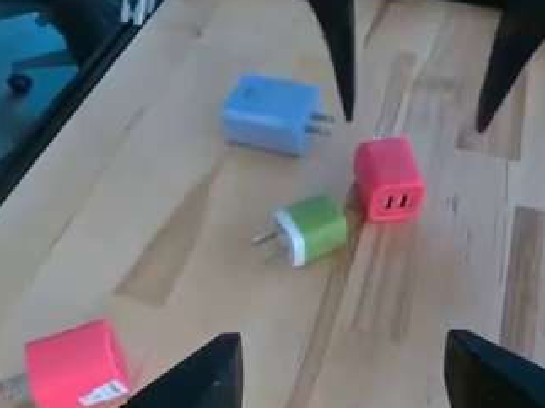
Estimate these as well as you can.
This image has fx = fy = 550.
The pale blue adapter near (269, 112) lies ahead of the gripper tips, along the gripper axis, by 27.3 centimeters.
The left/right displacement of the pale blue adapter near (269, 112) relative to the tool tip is 3.2 centimeters left.
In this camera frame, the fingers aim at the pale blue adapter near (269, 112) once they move up.
